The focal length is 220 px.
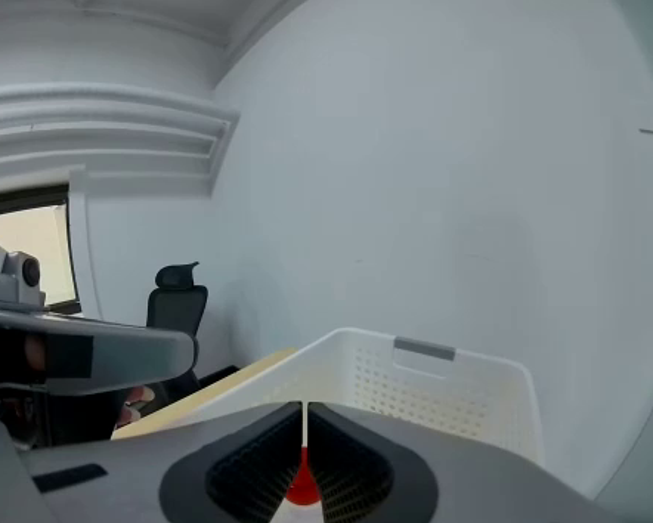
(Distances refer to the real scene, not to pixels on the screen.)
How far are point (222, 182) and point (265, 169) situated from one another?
50.0 centimetres

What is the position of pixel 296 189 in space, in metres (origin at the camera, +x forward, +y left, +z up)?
(1.048, 0.140, 0.342)

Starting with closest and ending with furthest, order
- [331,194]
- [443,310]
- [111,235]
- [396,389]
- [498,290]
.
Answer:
1. [396,389]
2. [498,290]
3. [443,310]
4. [331,194]
5. [111,235]

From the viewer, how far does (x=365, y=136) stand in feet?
2.658

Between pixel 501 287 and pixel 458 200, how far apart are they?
0.290 m

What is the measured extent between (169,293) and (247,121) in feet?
3.761

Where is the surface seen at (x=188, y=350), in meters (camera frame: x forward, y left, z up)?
(0.104, 0.077, -0.048)

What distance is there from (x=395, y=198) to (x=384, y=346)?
0.609 metres

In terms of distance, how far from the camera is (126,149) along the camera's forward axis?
3.624ft

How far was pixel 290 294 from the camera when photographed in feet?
3.758

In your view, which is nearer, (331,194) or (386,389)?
(386,389)

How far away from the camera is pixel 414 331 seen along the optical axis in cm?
76.2

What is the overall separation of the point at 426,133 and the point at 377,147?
178 millimetres

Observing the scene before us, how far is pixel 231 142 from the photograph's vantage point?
4.480ft

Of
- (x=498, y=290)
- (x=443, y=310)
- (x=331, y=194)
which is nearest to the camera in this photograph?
(x=498, y=290)

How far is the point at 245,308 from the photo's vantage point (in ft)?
4.701

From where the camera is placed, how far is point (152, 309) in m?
1.125

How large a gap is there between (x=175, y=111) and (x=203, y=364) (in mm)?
1792

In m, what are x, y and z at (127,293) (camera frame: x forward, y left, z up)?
(1.140, 1.296, -0.173)

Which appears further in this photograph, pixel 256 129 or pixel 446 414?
pixel 256 129

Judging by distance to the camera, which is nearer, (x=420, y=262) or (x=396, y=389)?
(x=396, y=389)

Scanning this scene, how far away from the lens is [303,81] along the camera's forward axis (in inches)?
37.52

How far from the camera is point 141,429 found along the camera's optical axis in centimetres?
29.0
